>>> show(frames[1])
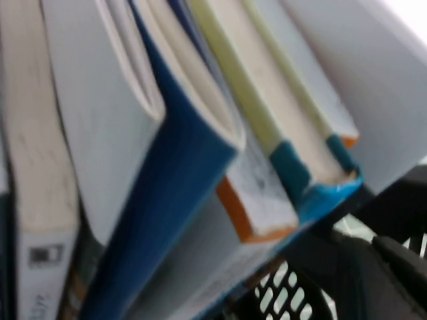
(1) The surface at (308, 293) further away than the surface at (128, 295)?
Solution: Yes.
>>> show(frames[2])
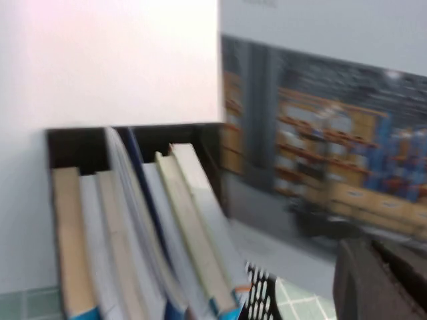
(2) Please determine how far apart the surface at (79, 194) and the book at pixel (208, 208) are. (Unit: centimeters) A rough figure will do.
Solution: 14
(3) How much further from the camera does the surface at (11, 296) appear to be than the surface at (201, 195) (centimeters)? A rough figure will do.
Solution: 19
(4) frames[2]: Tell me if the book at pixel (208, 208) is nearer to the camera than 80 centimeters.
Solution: Yes.
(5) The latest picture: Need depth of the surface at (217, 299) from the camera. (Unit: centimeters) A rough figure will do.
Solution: 32
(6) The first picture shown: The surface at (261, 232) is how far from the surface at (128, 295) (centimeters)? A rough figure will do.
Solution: 7
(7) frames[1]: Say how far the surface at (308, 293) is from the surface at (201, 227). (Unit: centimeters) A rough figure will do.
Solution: 23
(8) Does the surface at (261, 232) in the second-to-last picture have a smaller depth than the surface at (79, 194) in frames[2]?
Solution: Yes.
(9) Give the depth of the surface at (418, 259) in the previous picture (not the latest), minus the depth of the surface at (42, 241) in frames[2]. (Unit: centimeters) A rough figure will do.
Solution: -45
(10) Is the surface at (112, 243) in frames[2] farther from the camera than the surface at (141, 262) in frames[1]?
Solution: Yes.
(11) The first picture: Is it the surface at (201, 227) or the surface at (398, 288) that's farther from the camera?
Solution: surface at (201, 227)
